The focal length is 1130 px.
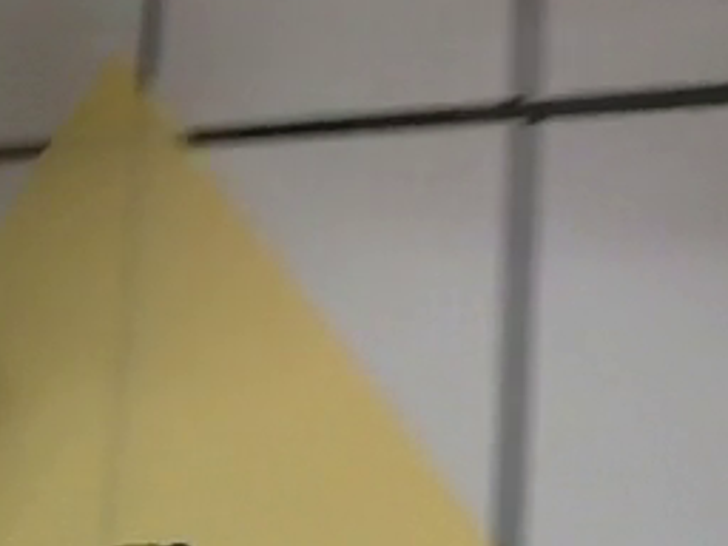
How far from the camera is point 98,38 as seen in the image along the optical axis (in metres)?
0.272

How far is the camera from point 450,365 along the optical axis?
0.663ft

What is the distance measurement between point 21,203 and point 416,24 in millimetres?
119

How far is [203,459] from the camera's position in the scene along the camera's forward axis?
239 millimetres

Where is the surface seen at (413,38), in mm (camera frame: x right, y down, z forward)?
(10, -45, 212)

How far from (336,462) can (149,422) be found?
0.169 feet

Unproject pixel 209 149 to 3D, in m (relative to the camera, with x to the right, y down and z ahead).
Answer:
(-0.032, -0.027, 0.245)

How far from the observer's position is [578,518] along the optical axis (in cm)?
18.4

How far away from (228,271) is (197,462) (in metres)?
0.039

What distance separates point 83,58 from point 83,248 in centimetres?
4.5

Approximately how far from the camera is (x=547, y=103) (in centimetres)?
19.3

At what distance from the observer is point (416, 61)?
0.212 meters

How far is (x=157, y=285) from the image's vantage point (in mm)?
251

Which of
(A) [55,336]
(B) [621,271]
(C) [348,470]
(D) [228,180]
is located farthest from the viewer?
(A) [55,336]

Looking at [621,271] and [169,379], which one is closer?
[621,271]

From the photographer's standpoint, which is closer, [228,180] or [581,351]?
[581,351]

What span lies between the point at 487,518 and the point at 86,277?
0.384 ft

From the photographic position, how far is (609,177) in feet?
0.603

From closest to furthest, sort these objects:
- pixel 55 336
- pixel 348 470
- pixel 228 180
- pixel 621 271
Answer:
pixel 621 271, pixel 348 470, pixel 228 180, pixel 55 336

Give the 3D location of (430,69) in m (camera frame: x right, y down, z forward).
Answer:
(0.013, -0.038, 0.209)

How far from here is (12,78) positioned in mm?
291

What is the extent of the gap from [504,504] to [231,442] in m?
0.065
